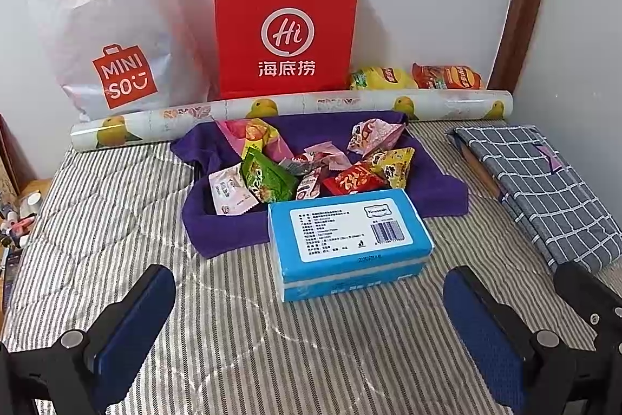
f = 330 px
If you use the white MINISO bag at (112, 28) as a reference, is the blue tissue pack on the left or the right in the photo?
right

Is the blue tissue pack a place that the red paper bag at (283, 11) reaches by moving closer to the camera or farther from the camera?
closer

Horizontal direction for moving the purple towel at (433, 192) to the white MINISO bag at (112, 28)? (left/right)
left

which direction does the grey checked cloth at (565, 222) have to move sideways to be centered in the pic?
left

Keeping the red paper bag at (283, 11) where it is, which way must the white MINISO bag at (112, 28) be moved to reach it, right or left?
right

